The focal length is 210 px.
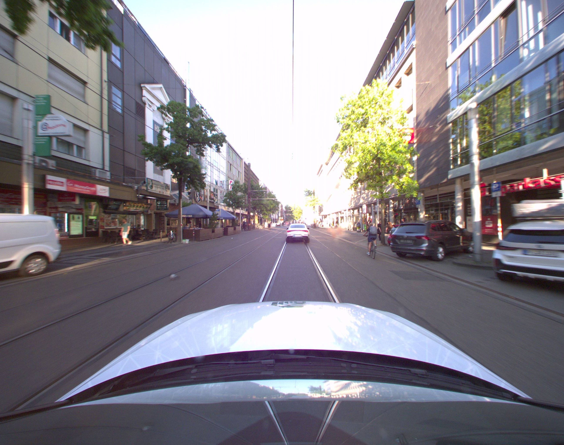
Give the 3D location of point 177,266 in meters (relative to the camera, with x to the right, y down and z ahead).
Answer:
(-3.90, 1.62, 7.56)

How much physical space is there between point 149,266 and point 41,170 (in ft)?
22.1

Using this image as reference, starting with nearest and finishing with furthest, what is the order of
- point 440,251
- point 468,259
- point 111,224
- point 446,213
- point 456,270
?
1. point 456,270
2. point 468,259
3. point 440,251
4. point 111,224
5. point 446,213

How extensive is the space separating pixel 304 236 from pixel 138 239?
13.6 meters

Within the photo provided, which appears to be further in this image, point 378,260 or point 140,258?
point 140,258

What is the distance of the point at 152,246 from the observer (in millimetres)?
13897

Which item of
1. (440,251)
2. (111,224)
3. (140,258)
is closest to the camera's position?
(440,251)

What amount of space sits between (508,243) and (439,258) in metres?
3.52

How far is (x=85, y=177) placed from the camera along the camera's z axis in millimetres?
11197

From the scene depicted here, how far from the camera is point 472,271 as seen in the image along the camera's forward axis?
22.2 ft

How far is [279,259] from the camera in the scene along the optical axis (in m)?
8.96

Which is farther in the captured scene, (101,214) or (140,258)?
(101,214)

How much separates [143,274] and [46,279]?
2.49m

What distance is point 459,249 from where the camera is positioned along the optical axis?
30.6ft

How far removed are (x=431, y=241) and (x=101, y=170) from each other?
65.3 ft

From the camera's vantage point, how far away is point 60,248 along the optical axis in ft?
23.2

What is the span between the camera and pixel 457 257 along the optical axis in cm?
919

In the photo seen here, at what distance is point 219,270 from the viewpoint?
22.7ft

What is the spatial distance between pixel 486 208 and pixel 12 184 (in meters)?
24.8

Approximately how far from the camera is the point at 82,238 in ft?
43.3

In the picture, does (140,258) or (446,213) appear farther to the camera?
(446,213)

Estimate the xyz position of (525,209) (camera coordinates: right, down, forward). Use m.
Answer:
(6.29, -0.30, 5.54)

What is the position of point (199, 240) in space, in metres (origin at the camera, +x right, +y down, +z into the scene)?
(-7.20, 1.56, 17.65)
